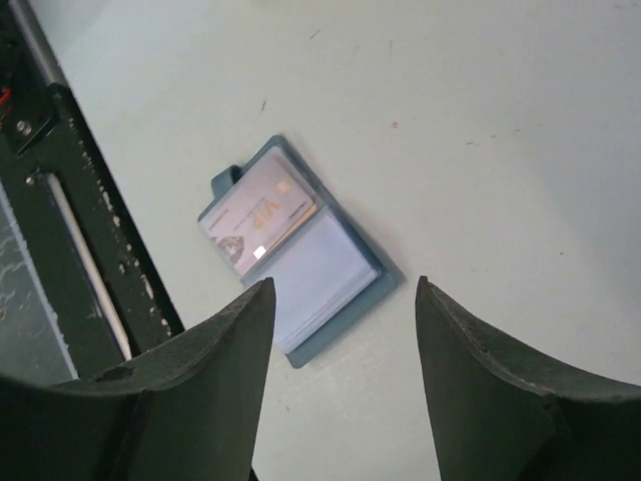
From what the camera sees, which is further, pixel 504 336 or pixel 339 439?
pixel 339 439

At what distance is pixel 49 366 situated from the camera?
45.1 centimetres

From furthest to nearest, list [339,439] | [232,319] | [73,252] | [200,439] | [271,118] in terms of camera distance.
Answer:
[73,252], [271,118], [339,439], [232,319], [200,439]

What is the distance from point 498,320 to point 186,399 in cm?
25.8

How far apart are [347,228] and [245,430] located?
0.723ft

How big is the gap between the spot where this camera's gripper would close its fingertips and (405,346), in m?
0.18

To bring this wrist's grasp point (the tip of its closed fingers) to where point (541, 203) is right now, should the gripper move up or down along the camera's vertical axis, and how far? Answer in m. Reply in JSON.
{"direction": "up", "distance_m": 0.041}

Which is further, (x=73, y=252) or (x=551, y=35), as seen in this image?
(x=73, y=252)

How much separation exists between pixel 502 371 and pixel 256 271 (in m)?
0.29

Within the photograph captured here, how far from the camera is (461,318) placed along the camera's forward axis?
0.10 metres

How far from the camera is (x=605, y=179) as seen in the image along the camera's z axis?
261mm

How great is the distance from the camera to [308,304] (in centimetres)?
32.2

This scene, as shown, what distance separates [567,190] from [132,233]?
14.75 inches

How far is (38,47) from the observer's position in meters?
0.48

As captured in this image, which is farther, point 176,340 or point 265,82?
point 265,82

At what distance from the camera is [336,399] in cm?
33.0

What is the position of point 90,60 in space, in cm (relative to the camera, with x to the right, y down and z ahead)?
(-23.3, -18.3, 45.2)

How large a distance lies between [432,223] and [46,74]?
17.29 inches

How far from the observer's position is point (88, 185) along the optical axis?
1.456ft

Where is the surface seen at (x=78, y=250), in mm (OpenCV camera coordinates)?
(-239, 10, 442)

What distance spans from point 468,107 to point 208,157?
8.72 inches

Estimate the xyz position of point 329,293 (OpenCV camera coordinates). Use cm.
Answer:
(0.7, 3.8, 31.6)

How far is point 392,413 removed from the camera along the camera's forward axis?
311 millimetres

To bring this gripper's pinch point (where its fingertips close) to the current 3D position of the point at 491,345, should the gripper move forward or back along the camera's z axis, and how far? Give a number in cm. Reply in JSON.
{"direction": "back", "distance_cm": 6.2}

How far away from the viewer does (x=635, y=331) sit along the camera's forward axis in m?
0.25

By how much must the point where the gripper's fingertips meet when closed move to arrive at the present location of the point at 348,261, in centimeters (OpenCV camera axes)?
(1.2, -0.2, 16.2)

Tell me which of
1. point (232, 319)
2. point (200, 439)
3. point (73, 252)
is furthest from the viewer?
point (73, 252)
